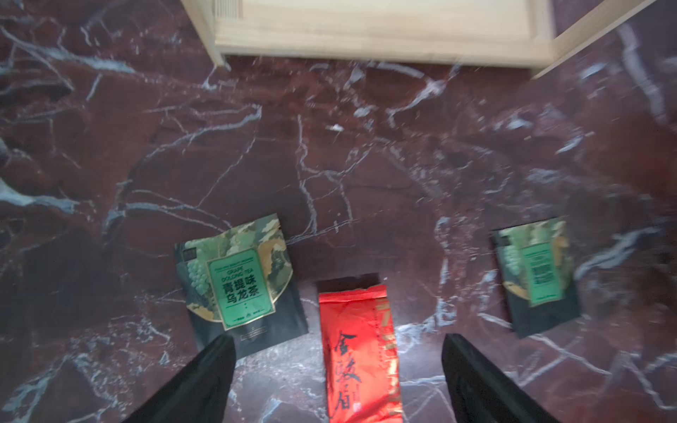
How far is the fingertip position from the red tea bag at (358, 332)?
89 mm
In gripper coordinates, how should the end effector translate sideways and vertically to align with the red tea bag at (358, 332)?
15 mm right, 67 mm down
